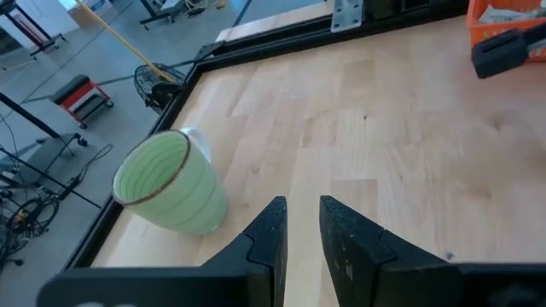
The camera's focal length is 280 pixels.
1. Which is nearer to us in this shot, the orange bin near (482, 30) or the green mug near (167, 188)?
the green mug
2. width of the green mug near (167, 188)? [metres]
Looks like 0.088 metres.
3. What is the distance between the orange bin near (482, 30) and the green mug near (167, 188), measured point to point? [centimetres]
35.8 centimetres or so.
